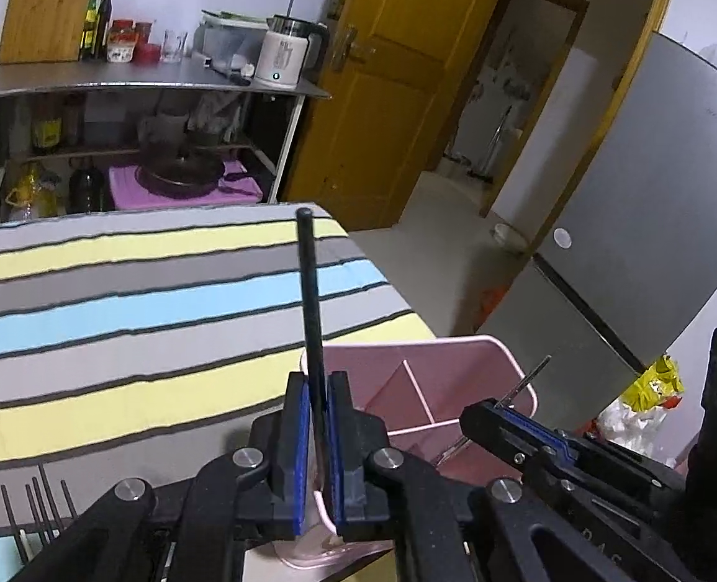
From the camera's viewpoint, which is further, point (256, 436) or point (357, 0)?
point (357, 0)

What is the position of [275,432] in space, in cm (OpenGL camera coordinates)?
(-2.0, -3.6, -9.0)

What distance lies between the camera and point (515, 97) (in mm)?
3341

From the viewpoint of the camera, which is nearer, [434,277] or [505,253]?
[434,277]

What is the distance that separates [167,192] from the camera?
1092 millimetres

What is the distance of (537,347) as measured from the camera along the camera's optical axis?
41.87 inches

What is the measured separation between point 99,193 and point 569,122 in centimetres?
283.7

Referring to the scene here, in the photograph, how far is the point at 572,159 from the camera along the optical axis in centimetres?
230.1

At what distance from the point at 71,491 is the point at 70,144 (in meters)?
1.318

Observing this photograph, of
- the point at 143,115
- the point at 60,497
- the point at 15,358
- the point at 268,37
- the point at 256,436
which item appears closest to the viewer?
the point at 256,436

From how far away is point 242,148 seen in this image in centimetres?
142.0

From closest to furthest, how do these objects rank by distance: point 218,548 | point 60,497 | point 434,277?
point 218,548 → point 60,497 → point 434,277

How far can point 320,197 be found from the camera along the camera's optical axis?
1.664 metres

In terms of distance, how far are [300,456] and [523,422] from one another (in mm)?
123

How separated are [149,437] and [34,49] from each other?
134.7 cm

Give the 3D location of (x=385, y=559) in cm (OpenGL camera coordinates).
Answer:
(2.6, -20.5, -23.8)

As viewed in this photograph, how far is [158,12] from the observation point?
0.948 metres

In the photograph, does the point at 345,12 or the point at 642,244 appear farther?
the point at 345,12

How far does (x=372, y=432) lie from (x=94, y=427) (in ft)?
0.815

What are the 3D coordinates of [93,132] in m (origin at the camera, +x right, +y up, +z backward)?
(-0.915, 0.559, -1.013)

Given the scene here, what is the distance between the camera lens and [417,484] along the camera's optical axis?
0.073 metres

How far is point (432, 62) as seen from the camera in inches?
57.87

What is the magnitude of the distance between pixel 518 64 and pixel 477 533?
4.060 meters
